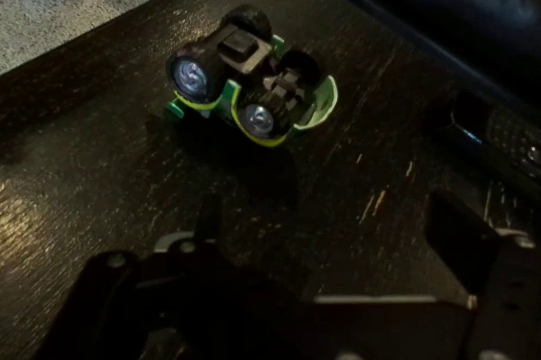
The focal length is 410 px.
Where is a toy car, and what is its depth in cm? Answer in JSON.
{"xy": [276, 85], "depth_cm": 20.6}
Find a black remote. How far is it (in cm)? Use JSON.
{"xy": [511, 148], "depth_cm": 29.7}
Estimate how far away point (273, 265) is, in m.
0.196
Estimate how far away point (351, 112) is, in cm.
28.3
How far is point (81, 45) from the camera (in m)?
0.233
